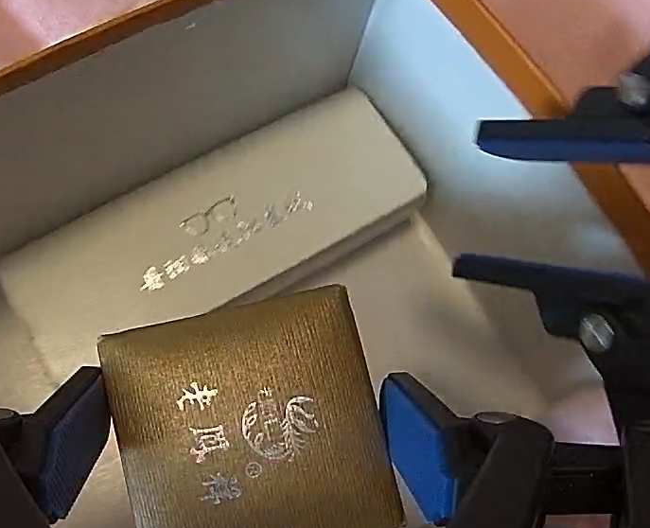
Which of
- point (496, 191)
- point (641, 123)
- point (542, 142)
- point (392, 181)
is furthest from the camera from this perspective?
point (392, 181)

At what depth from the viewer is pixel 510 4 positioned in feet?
0.88

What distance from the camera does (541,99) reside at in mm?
197

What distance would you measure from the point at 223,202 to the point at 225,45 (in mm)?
64

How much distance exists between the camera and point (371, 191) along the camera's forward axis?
269 mm

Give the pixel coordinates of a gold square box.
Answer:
[254, 432]

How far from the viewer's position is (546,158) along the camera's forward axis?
0.16 m

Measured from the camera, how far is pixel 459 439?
113 mm

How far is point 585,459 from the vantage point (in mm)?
96

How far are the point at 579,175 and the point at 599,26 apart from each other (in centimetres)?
9.3

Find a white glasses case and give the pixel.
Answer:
(221, 220)

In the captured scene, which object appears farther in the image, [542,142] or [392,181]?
[392,181]

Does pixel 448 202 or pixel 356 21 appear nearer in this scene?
pixel 356 21

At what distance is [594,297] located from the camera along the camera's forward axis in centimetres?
14.0

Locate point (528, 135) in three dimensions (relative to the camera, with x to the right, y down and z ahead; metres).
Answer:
(0.049, -0.030, 0.161)

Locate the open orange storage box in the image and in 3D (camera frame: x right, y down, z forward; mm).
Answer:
[79,40], at (-63, -58, 169)

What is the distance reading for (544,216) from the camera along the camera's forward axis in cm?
22.6

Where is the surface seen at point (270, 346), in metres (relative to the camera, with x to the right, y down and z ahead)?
(-0.012, 0.018, 0.153)

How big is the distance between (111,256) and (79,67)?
0.279ft

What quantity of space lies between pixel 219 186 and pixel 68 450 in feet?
0.52
